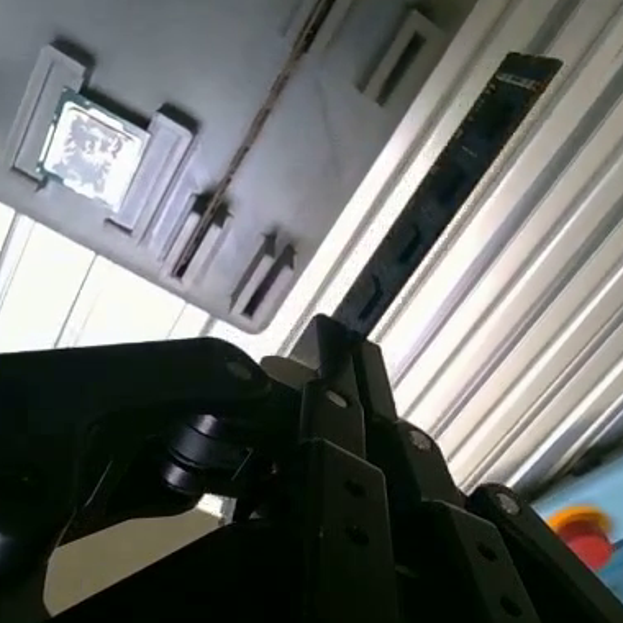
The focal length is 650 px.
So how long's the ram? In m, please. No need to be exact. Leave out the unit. 0.07
